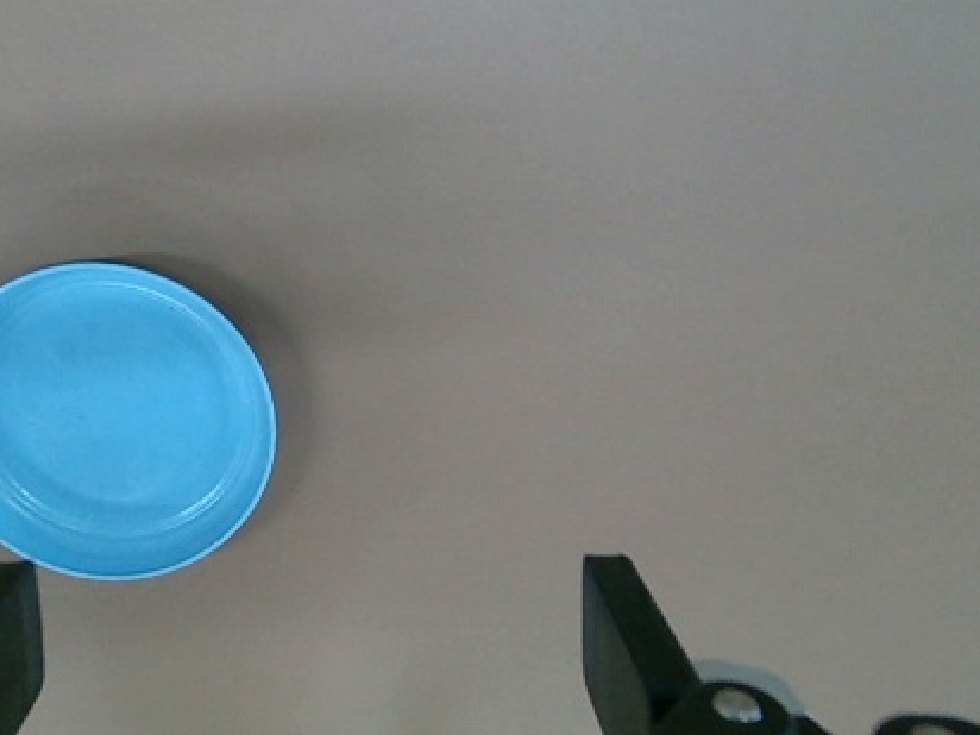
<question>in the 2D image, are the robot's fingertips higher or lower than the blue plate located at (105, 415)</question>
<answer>lower</answer>
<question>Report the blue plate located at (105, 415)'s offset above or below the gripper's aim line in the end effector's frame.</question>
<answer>down: 0.089 meters</answer>
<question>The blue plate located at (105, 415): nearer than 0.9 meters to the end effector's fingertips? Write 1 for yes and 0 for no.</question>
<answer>1</answer>
